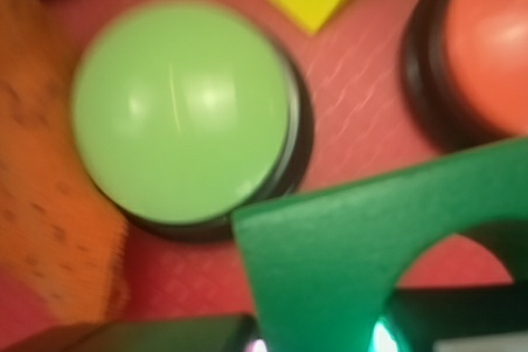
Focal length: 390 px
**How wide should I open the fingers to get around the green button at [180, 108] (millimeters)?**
~70 mm

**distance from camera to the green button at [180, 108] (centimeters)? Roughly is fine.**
~12 cm

